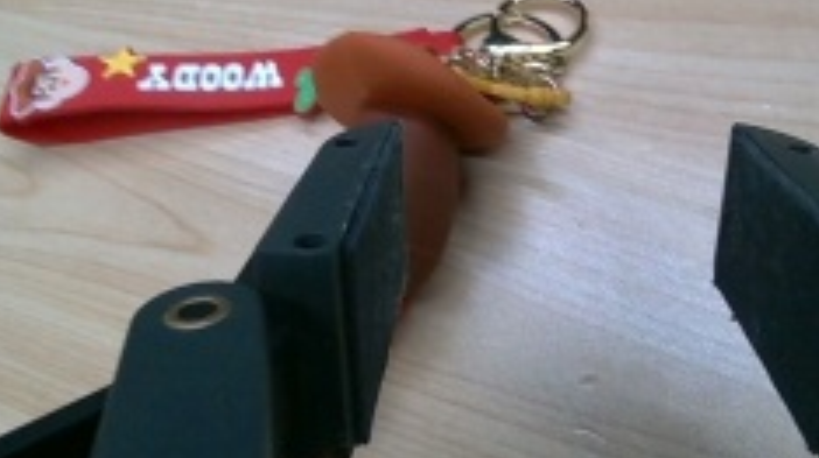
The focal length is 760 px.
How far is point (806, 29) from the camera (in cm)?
17.5
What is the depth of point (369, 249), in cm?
8.3
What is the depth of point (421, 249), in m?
0.143
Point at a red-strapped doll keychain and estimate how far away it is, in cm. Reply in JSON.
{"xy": [435, 78], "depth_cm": 13.7}
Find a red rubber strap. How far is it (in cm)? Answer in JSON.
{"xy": [78, 96], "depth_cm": 17.6}
